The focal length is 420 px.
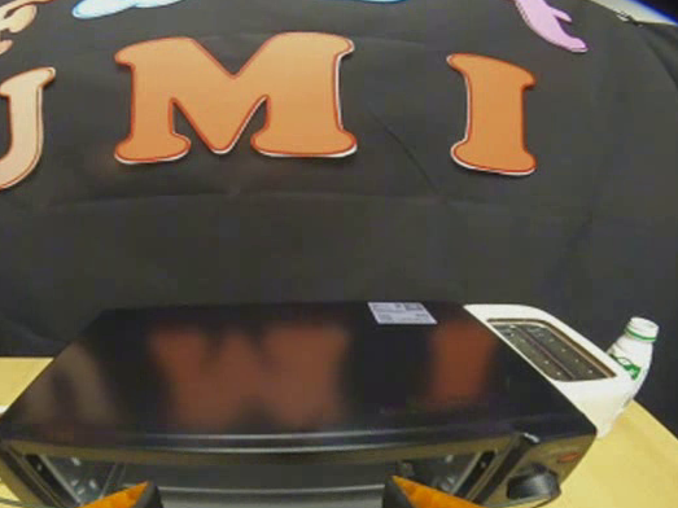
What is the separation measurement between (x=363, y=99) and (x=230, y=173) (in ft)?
0.837

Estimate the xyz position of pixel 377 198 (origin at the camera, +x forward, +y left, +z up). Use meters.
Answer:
(0.693, -0.065, 0.106)

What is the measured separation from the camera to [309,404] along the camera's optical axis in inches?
9.00

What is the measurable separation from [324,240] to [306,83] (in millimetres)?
300

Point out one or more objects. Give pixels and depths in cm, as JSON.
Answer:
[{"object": "white slot toaster", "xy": [559, 363], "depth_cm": 37.9}, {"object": "black toaster oven", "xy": [287, 382], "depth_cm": 25.3}, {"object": "green label", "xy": [628, 367], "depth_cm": 38.8}]

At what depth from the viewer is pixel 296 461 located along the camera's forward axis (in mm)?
186

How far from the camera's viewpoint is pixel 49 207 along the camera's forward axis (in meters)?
0.626

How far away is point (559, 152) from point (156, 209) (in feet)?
2.375

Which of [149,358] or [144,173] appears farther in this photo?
[144,173]

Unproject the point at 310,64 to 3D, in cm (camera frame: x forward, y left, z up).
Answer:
(62.1, 3.0, 35.7)

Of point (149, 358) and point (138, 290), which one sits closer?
point (149, 358)

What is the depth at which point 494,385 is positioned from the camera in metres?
0.259

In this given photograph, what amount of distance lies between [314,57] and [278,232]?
1.131 ft

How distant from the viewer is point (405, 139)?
67.2 cm

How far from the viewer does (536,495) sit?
0.197 m

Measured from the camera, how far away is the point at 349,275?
719 mm

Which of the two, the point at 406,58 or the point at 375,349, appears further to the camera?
the point at 406,58

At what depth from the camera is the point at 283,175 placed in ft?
2.185
